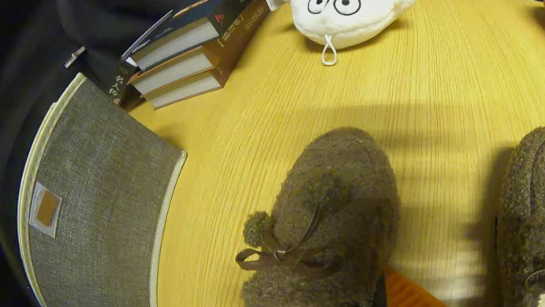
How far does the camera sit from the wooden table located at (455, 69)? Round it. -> 21 cm
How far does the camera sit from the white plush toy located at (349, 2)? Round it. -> 23 cm
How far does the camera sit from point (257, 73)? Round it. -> 35 cm
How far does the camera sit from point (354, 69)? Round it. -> 27 cm
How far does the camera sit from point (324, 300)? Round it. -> 9 cm
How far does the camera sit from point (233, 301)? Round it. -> 20 cm
